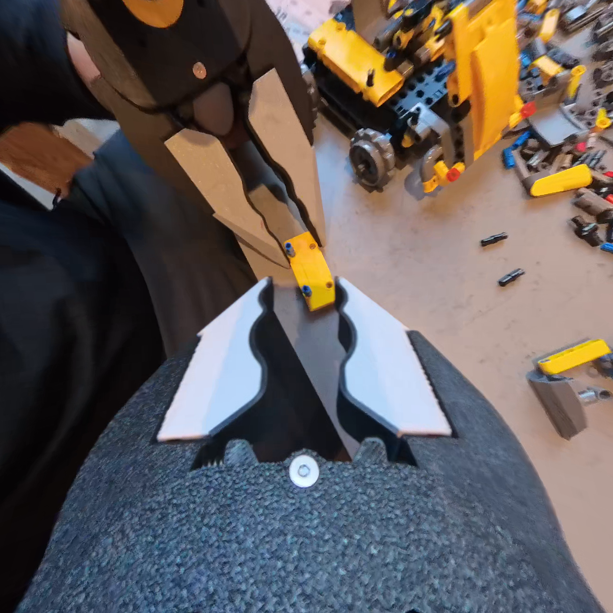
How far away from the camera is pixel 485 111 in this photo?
145 mm

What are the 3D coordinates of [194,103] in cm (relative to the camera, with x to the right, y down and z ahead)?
(-6.0, -10.9, 13.8)

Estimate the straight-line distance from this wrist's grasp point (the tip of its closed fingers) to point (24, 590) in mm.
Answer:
386

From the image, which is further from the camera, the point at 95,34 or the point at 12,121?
the point at 12,121

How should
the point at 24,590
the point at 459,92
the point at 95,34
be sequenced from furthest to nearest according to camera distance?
1. the point at 24,590
2. the point at 459,92
3. the point at 95,34

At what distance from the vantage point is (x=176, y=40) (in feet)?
0.375

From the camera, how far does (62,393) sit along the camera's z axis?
0.626 feet

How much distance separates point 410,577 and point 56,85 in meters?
0.333

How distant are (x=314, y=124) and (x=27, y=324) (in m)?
0.264

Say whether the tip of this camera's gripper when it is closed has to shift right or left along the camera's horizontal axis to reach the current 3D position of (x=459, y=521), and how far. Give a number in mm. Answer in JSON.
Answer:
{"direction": "right", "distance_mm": 27}

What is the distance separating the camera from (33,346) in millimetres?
181

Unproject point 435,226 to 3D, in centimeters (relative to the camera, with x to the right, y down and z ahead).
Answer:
(9.5, -5.9, 18.9)

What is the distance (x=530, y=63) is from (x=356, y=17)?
0.460 feet

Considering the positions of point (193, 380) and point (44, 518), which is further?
point (44, 518)

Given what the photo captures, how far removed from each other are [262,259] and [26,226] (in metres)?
0.206

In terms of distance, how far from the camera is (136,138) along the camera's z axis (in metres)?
0.128

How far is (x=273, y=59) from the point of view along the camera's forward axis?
13.1cm

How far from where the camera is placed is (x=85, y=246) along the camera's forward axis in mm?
246

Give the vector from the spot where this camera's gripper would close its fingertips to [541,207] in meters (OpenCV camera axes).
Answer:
(0.168, -0.056, 0.030)

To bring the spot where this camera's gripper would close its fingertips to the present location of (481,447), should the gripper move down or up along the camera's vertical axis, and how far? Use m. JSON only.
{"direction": "down", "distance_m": 0.047}

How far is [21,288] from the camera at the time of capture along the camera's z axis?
7.41 inches

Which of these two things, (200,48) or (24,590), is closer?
(200,48)

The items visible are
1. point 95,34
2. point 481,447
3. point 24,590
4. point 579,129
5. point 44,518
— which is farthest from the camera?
point 24,590

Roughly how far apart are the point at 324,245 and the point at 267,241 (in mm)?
46

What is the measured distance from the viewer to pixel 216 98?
14.3cm

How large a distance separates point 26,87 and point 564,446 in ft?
1.518

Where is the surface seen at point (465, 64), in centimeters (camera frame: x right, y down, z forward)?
(8.3, -12.6, 13.4)
